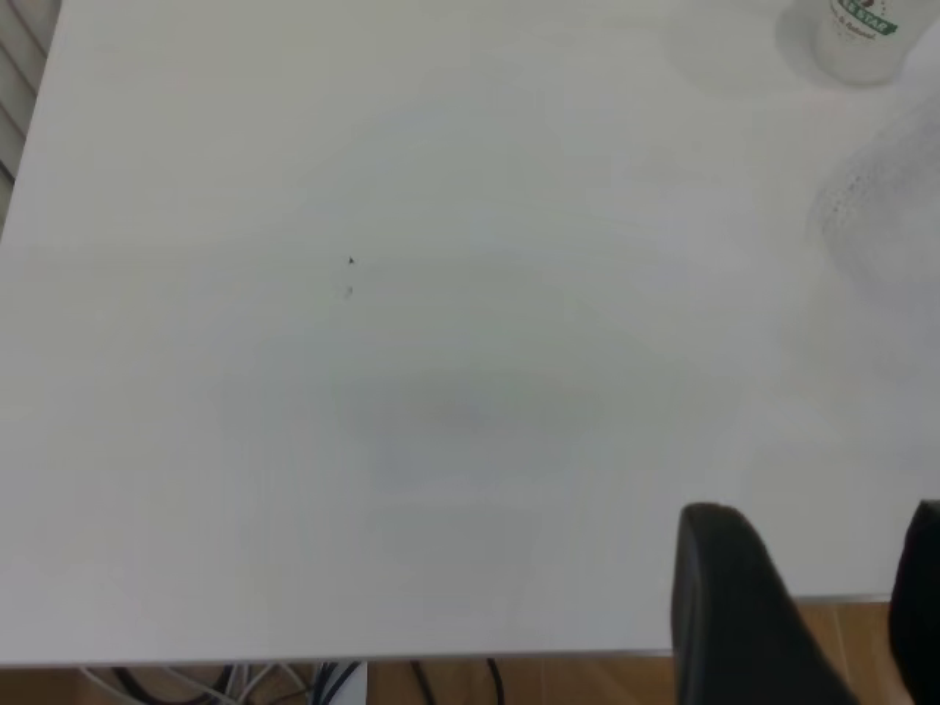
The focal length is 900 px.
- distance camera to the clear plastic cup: 58.1 cm
